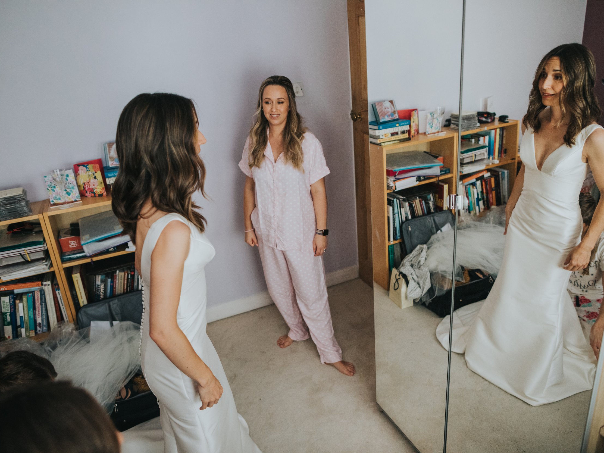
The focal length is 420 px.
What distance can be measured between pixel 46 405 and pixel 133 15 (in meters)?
2.23

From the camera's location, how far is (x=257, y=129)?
2.21 metres

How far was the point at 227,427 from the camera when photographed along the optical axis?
1.44m

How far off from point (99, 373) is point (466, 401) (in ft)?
5.43

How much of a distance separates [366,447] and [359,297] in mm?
1270

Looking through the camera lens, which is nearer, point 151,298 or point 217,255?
point 151,298

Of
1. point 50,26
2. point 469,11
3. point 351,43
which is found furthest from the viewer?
point 351,43

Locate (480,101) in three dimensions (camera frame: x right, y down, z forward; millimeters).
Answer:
(479, -337, 1113)

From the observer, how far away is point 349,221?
3104 mm

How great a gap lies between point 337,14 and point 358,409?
2319 millimetres

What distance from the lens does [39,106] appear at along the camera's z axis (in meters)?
2.21

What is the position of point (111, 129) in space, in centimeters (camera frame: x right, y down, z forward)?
(-107, -55, 236)

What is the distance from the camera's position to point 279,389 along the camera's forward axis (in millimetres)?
2245

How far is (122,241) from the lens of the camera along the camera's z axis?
229cm

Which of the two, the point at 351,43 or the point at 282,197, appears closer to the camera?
the point at 282,197

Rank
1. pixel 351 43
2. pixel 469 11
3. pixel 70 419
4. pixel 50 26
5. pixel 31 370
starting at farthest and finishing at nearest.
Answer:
1. pixel 351 43
2. pixel 50 26
3. pixel 31 370
4. pixel 469 11
5. pixel 70 419

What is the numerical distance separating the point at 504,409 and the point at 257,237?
5.18 ft

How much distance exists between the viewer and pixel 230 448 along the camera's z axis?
1.47 metres

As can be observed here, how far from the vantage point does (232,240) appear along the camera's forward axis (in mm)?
2805

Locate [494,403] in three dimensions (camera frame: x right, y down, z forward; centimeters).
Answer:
(62, 57, 133)

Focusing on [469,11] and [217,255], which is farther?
[217,255]

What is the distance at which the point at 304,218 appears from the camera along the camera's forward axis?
224cm

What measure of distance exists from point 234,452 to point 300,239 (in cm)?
108
